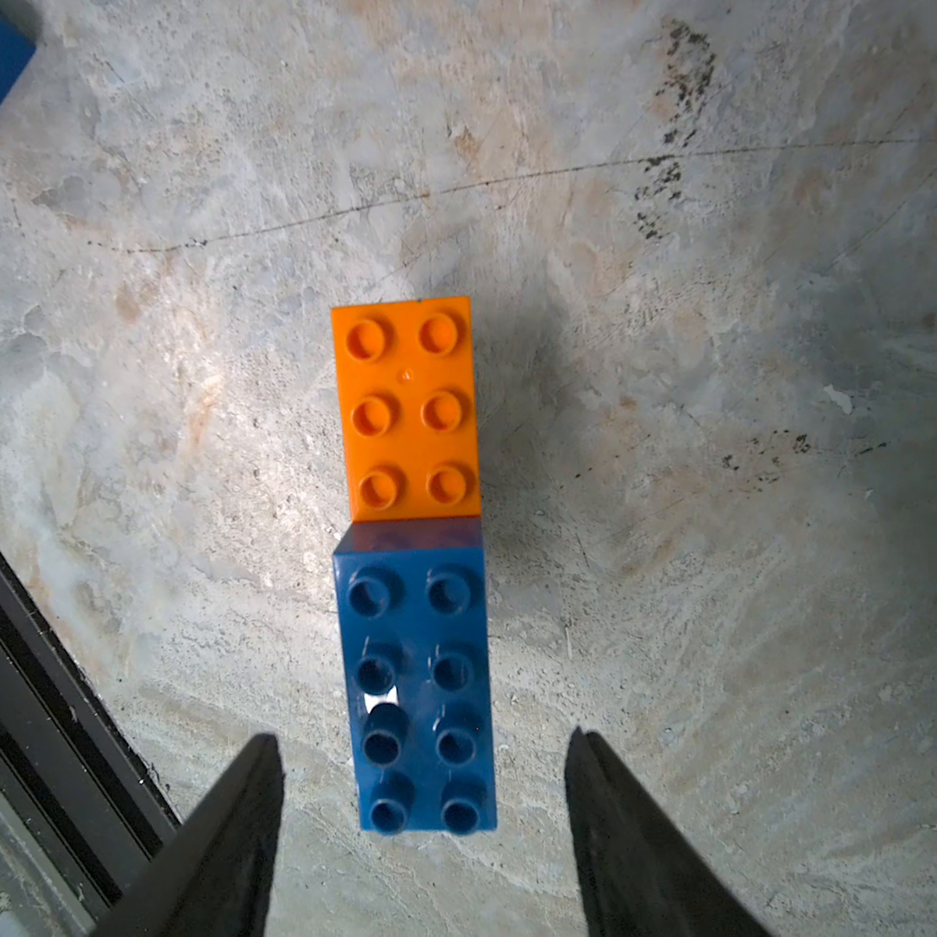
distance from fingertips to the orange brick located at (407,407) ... 7 centimetres
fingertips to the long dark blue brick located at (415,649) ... 0 centimetres right; 1 centimetre up; 2 centimetres forward
